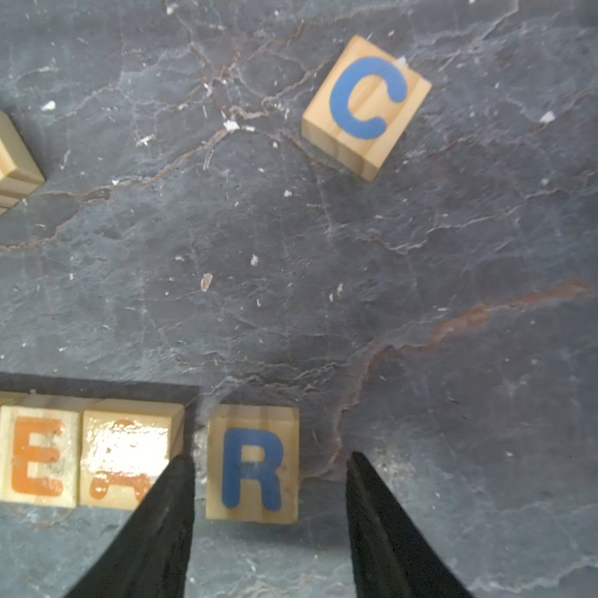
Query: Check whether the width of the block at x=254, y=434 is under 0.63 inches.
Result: No
